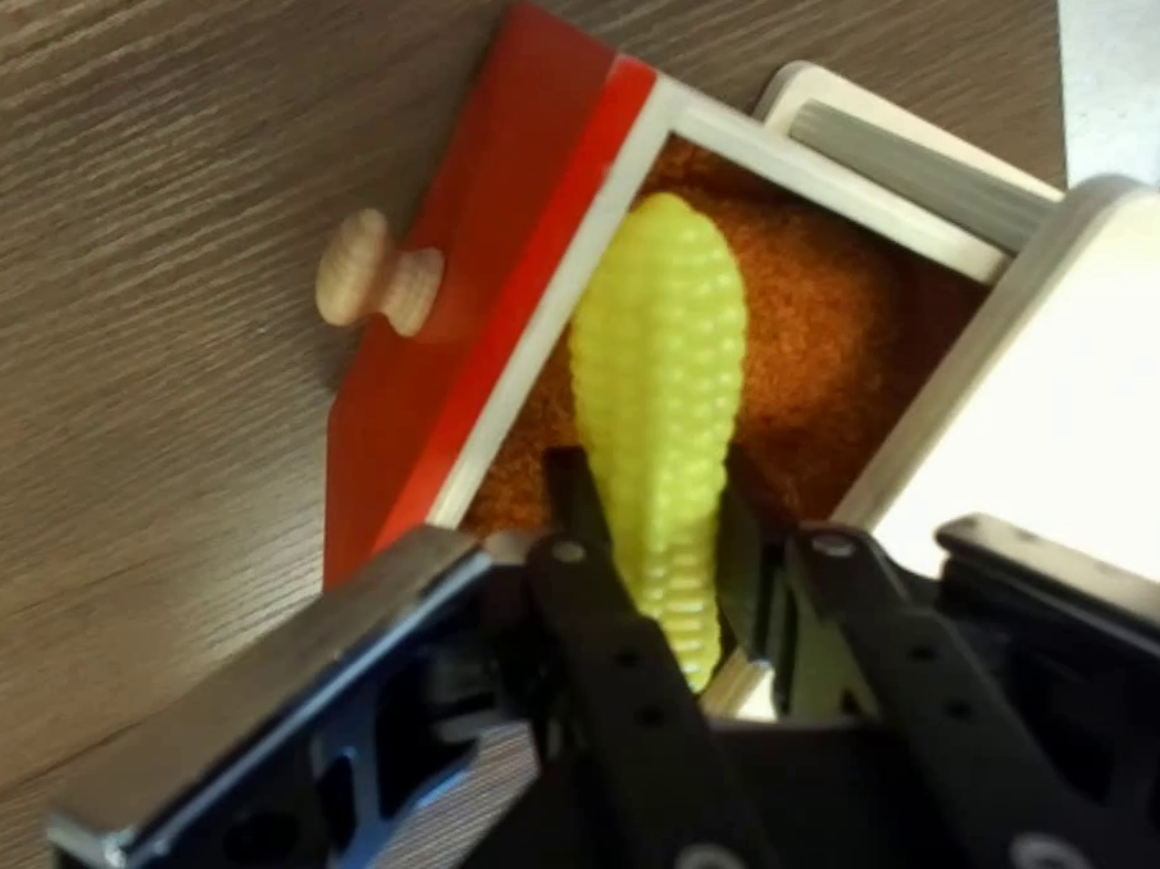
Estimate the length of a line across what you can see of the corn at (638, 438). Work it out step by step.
True size ~ 2.4 cm
Endpoints: (580, 434), (727, 445)
Size in the image = sqrt((727 - 580)**2 + (445 - 434)**2) = 147 px
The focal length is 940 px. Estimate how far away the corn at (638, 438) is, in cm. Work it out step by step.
Depth = focal length * true size / size in the image = 940 * 2.4 / 147 = 15.3 cm
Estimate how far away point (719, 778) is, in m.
0.078
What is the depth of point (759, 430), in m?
0.187
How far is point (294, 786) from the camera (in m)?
0.101
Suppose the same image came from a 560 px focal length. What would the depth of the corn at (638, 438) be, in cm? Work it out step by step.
Depth = focal length * true size / size in the image = 560 * 2.4 / 147 = 9.1 cm
